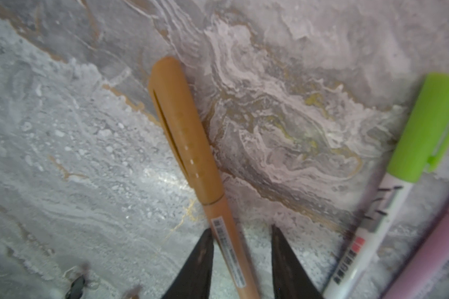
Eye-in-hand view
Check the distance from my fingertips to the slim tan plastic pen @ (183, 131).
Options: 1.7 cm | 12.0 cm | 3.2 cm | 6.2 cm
6.2 cm
